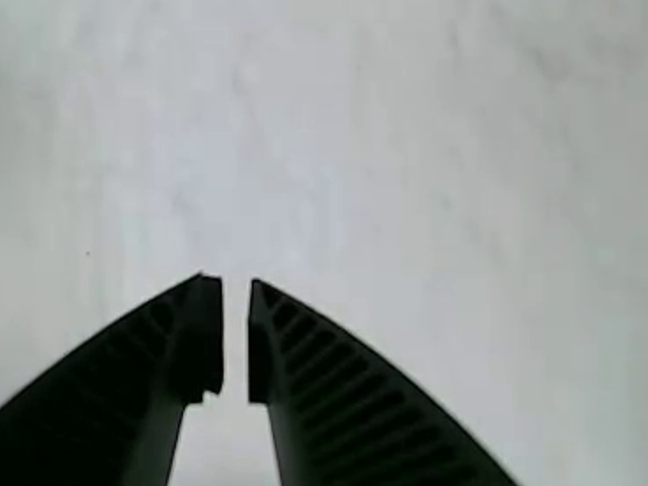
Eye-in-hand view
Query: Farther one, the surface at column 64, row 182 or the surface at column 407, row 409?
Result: surface at column 64, row 182
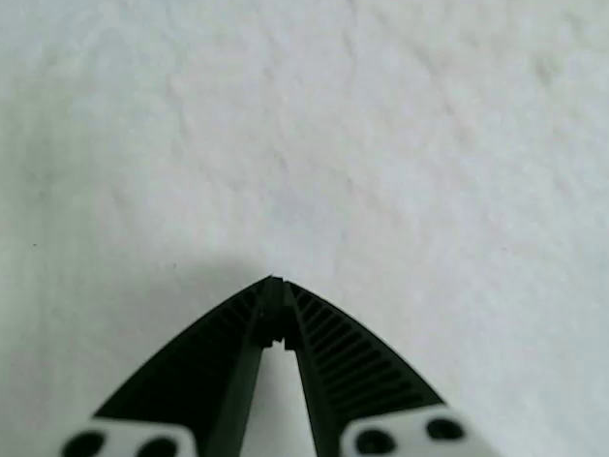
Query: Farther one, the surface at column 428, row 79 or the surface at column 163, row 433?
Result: surface at column 428, row 79
